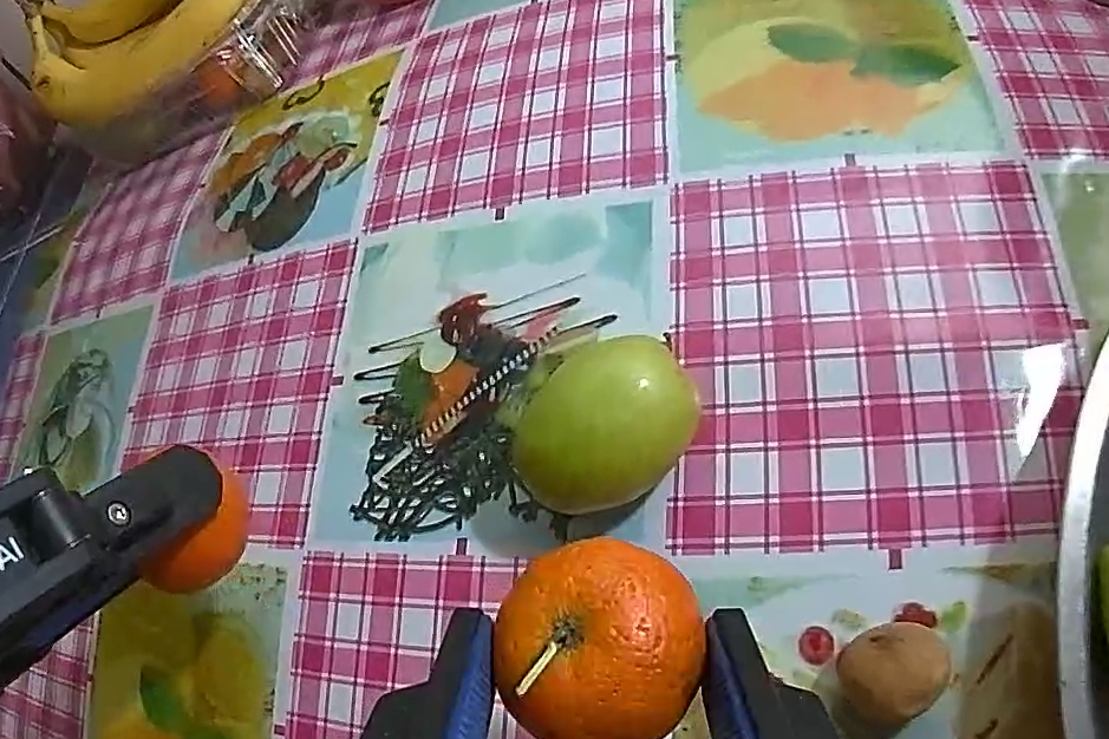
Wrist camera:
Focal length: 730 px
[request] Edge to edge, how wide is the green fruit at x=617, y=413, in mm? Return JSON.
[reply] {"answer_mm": 50}
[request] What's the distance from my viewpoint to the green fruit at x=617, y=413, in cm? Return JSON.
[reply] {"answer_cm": 17.4}
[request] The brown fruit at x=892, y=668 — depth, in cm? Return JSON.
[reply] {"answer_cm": 14.9}
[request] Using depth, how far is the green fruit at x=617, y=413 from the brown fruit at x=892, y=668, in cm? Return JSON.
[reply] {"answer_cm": 8.9}
